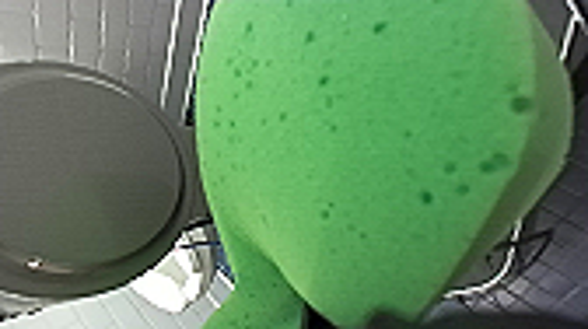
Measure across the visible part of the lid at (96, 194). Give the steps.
Physical size ~ 11.8 cm
Edges: (96, 75), (96, 288)
Apparent size = 288 - 75 = 213 px
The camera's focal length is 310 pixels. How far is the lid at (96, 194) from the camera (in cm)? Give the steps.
Distance = focal length * physical size / apparent size = 310 * 11.8 / 213 = 17.2 cm
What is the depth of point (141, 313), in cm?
126.9
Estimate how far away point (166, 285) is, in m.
0.862
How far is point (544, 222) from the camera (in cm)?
40.5
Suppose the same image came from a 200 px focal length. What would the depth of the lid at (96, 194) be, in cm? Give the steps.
Distance = focal length * physical size / apparent size = 200 * 11.8 / 213 = 11.1 cm
